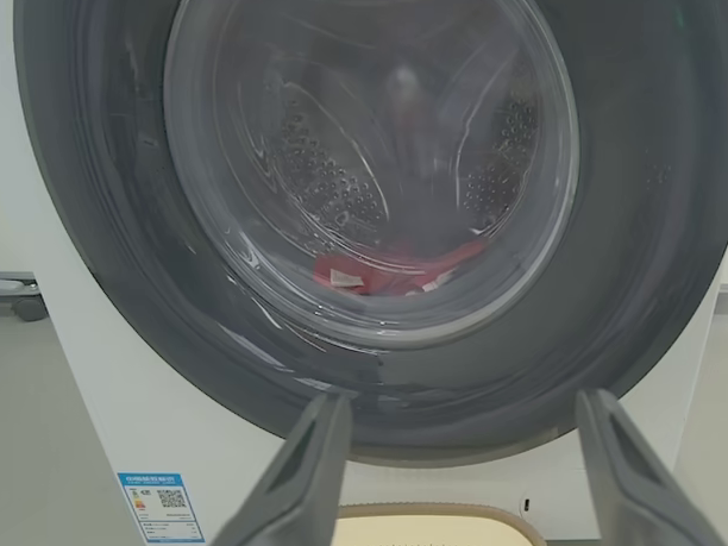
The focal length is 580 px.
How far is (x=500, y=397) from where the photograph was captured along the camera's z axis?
406mm

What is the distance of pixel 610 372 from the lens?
0.373m

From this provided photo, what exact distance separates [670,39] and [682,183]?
8.2cm

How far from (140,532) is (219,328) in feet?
0.921

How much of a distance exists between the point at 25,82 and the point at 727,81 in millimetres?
400

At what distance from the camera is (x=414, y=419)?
1.381ft

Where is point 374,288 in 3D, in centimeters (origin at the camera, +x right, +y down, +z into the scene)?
(0.9, 1.3, 46.7)

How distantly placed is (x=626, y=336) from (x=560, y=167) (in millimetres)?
124

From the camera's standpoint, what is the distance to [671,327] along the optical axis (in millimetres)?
350

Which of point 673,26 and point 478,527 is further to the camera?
point 478,527

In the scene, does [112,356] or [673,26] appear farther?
[112,356]

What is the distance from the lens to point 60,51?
0.387 m

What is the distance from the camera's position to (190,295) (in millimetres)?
438

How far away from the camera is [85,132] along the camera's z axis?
0.407 meters

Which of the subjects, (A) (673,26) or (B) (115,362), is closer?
(A) (673,26)

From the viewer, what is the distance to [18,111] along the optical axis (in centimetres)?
42.7

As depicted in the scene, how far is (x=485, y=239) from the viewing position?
441 millimetres

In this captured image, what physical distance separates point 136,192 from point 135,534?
358 millimetres

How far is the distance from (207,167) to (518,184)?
22.1 cm

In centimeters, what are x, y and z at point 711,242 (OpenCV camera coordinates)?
(20.8, -2.0, 32.6)

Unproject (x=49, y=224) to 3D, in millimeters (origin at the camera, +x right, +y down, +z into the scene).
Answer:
(-223, -33, 460)
